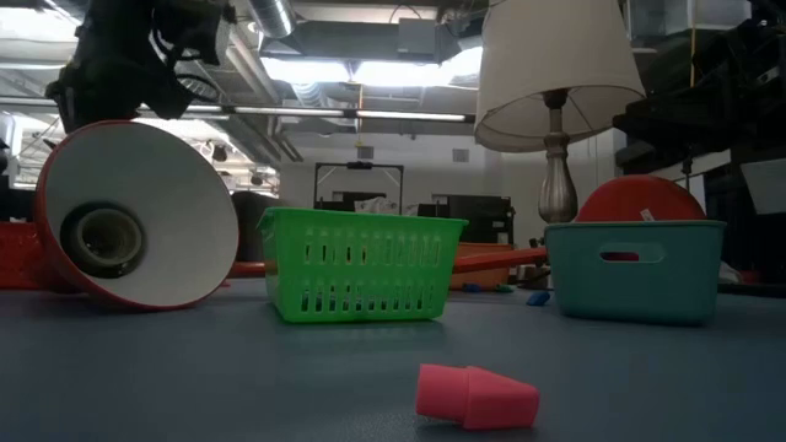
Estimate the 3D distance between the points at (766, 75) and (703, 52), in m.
0.106
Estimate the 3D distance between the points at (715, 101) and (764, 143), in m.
0.079
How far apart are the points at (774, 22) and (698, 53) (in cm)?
6.2
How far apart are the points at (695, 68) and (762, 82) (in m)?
0.111
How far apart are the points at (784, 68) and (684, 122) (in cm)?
7.4
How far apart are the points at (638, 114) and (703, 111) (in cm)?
5.3
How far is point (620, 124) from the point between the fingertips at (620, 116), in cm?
1.4
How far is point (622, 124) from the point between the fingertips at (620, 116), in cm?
1.5
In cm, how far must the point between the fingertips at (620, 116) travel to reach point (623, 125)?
1.6
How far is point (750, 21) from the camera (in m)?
0.366
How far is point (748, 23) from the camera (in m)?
0.366
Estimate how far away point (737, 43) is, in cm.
37.4
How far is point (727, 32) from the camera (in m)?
0.377
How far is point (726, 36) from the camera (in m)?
0.376
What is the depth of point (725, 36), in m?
0.376
